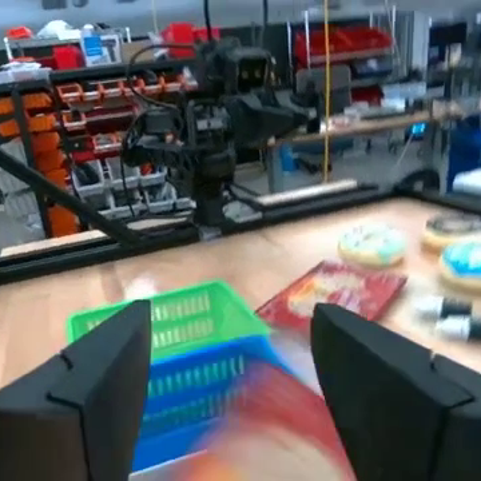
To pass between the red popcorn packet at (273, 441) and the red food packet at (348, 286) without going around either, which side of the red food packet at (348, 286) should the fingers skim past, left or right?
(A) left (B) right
A
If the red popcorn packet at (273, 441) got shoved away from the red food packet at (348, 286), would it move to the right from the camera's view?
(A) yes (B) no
B
